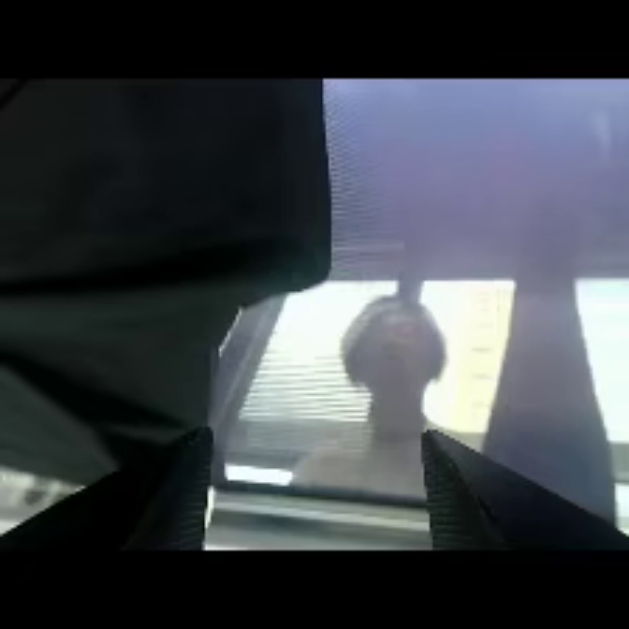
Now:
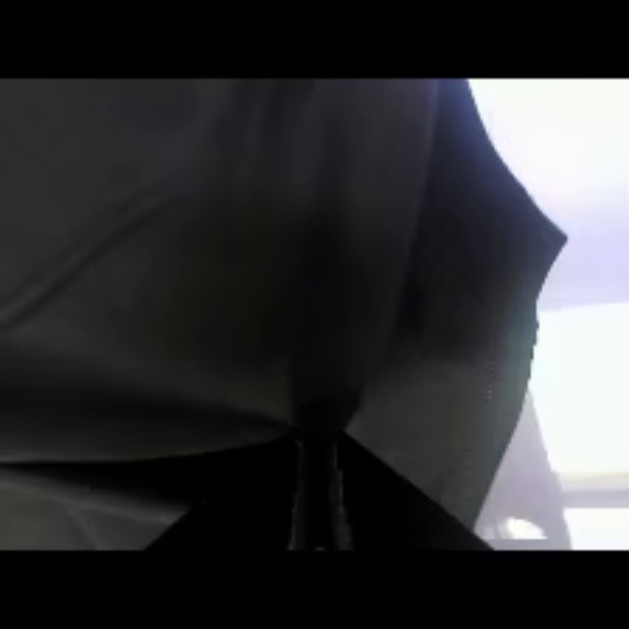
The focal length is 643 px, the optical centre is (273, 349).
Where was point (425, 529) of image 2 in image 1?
on the gripper
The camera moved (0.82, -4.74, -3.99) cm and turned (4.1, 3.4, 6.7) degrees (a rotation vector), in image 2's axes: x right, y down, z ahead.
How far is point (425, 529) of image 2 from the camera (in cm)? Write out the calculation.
In image 1: it moves with the camera, so can't triangulate
Depth by eye: about 10.5 cm
